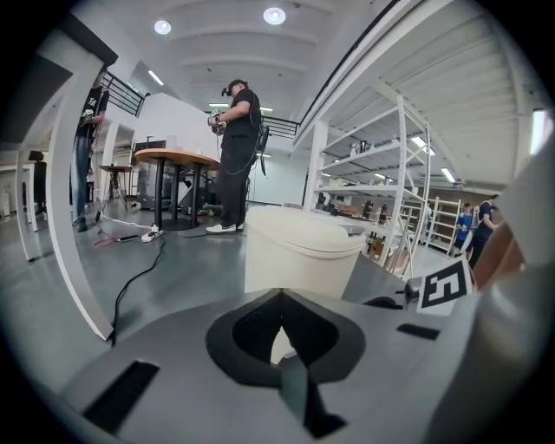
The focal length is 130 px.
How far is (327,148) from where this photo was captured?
2.228 meters

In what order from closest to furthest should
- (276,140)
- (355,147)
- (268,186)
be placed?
(355,147)
(276,140)
(268,186)

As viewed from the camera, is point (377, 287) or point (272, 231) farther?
point (377, 287)

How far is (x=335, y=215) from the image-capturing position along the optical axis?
1.837m

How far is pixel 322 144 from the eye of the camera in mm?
2539

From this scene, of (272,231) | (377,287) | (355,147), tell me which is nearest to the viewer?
(272,231)

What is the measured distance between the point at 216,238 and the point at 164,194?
162.7 centimetres

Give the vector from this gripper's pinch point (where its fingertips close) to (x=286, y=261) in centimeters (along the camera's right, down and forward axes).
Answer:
(0.4, 0.6, 9.2)

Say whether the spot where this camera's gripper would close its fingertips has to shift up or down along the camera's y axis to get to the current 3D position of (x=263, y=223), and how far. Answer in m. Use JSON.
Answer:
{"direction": "up", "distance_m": 0.055}

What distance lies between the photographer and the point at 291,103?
16.465ft

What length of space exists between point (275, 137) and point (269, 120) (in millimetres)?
953

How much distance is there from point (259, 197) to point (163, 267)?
213.43 inches

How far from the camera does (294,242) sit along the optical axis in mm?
186

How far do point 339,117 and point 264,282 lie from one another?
3.656m

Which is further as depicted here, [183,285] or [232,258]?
[232,258]

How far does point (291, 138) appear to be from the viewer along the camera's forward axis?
4.588m

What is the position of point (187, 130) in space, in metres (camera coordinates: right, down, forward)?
(-2.528, -2.594, 2.734)

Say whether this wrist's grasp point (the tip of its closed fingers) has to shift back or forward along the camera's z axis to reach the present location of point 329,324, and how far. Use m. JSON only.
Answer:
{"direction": "back", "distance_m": 0.046}

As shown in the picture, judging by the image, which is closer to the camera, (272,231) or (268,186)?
(272,231)

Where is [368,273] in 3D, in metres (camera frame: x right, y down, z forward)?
(0.687, 0.380, 0.854)

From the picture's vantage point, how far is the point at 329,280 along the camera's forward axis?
20.0 cm

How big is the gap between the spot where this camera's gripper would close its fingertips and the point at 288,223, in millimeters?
107

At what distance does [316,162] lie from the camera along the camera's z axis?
8.522 ft

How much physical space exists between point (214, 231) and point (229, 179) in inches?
20.68

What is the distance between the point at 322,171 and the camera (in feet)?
8.293

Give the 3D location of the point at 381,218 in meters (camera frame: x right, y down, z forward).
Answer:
(1.379, -0.068, 1.514)

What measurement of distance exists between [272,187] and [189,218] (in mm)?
4519
